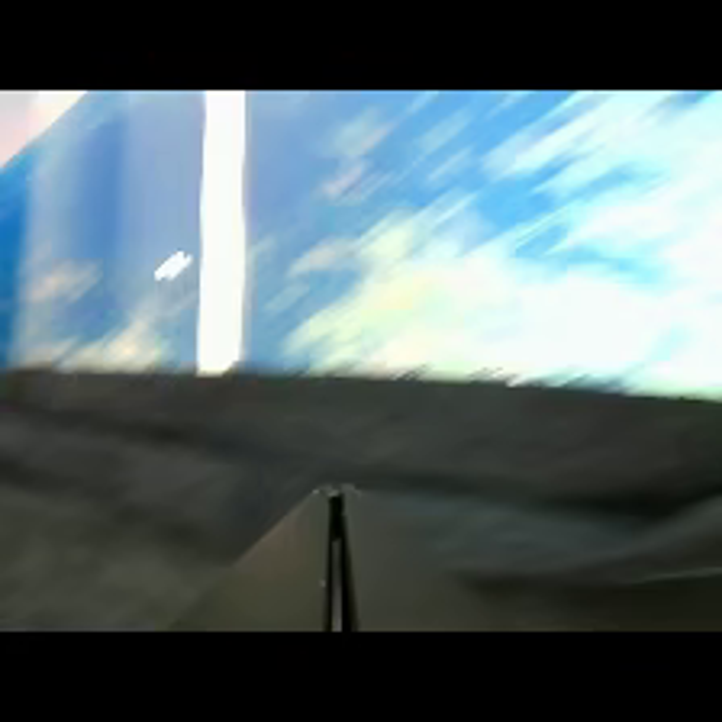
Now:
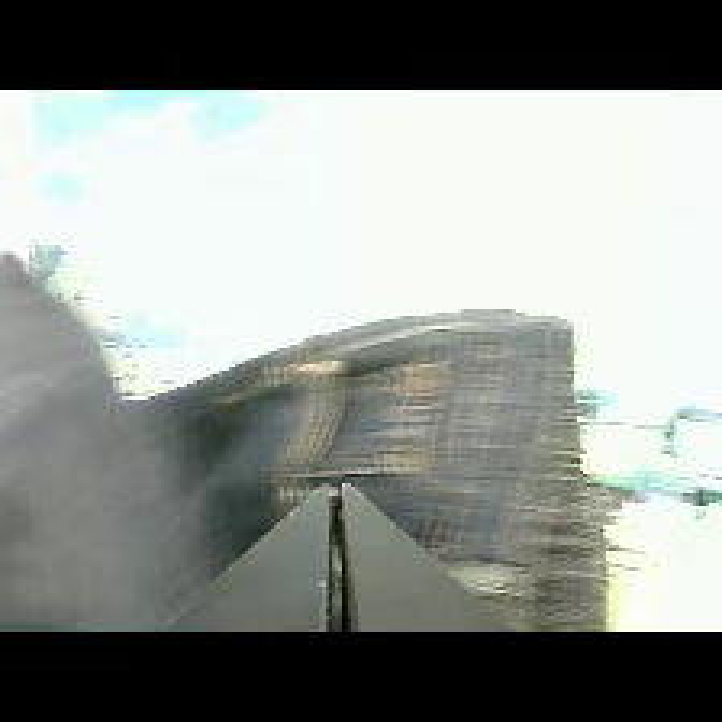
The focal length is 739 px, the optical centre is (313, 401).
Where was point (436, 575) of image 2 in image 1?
on the gripper
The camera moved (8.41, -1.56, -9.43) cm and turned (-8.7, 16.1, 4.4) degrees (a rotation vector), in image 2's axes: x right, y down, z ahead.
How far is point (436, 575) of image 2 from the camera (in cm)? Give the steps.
Same point in image 1: it moves with the camera, so can't triangulate
Estimated depth ≈ 11.7 cm
